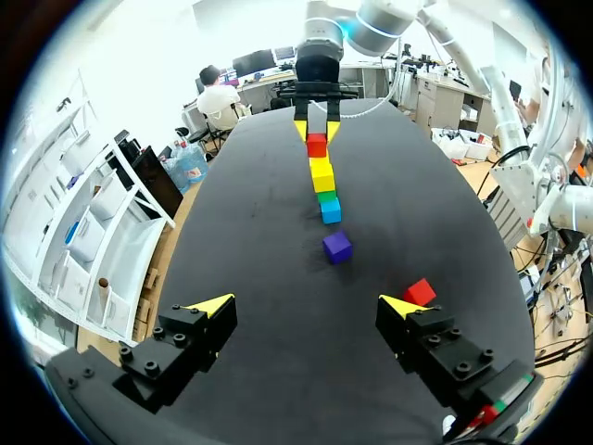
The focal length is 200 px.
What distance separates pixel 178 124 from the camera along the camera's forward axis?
202.0 cm

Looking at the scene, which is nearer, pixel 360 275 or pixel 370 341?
pixel 370 341

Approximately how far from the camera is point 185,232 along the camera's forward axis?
376mm

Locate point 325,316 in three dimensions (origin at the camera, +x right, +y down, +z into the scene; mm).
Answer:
(26, 118, 236)

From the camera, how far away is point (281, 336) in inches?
8.95

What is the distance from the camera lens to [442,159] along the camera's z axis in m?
0.40

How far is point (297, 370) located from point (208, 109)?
226.1 cm

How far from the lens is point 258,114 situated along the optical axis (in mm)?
783

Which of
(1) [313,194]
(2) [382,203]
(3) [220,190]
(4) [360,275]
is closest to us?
(4) [360,275]

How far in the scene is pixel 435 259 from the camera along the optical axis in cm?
25.5

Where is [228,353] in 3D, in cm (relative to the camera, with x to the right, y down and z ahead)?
(-10.8, 17.7, 21.5)

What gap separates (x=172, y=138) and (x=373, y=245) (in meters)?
2.76

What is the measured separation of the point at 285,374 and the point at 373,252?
0.21 m

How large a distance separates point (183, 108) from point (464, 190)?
123.85 inches

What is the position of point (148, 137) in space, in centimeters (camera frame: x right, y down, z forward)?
(-183.8, -104.3, 154.9)

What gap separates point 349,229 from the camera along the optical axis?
0.32m

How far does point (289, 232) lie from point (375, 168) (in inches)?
9.59

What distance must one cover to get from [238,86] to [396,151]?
8.097 feet

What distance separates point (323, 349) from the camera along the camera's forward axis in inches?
8.24

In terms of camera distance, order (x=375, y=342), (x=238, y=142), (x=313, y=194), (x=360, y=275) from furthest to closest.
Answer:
(x=238, y=142) → (x=313, y=194) → (x=360, y=275) → (x=375, y=342)

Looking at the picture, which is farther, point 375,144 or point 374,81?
point 374,81

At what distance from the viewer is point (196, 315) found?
0.07 meters

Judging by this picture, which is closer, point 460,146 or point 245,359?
point 245,359
